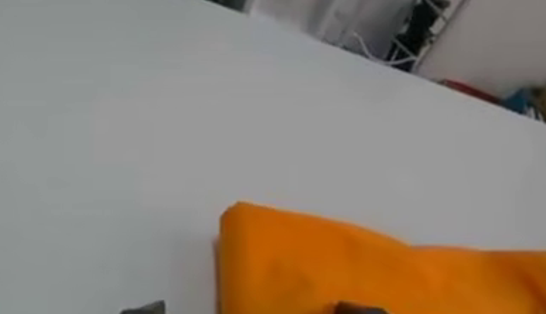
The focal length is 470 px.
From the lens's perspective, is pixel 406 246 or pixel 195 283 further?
pixel 406 246

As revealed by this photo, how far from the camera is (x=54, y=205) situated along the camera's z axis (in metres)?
0.237

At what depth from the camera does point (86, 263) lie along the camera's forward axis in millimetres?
220

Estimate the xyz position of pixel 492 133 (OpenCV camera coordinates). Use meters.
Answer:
(0.272, -0.027, 0.605)

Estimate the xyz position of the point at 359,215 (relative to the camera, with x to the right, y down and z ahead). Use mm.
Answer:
(64, 45, 352)

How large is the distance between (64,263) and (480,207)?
14.82 inches

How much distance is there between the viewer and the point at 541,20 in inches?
85.36

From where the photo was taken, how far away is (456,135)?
1.819 ft

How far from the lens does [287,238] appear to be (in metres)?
0.268

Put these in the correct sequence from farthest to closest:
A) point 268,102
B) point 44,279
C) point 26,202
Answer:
point 268,102 → point 26,202 → point 44,279

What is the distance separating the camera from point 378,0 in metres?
1.971

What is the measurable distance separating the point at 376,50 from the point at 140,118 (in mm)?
1905

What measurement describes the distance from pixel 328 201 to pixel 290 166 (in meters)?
0.040

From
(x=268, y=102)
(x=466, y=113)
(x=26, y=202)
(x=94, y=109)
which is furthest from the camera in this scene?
(x=466, y=113)

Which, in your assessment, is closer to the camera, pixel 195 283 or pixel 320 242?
pixel 195 283

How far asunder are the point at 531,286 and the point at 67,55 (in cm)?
37.3

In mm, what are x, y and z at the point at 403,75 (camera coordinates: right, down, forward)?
(168, -103, 630)

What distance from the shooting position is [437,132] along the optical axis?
534 mm

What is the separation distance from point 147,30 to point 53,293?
11.29 inches

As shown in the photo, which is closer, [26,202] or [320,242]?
[26,202]

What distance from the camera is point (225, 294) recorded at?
235 millimetres

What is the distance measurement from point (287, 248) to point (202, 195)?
6.7 cm

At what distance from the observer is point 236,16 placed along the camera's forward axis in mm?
540
